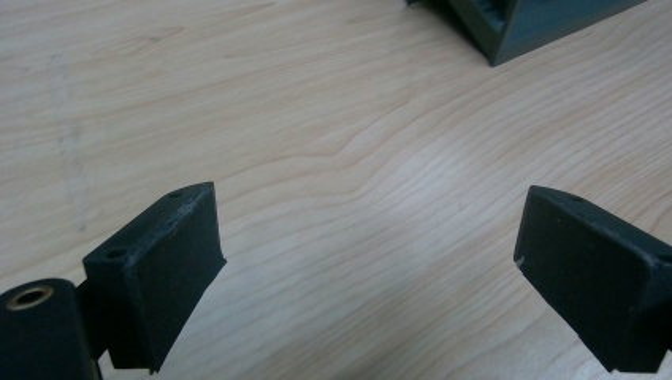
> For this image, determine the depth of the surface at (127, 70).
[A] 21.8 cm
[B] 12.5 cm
A
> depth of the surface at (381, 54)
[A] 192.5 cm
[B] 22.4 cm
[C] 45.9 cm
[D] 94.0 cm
B
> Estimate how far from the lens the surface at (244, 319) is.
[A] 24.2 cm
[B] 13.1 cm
B
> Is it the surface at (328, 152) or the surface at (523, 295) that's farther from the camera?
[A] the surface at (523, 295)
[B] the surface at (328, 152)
B
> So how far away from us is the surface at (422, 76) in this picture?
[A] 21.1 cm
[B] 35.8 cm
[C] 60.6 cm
A
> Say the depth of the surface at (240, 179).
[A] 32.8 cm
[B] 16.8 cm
B
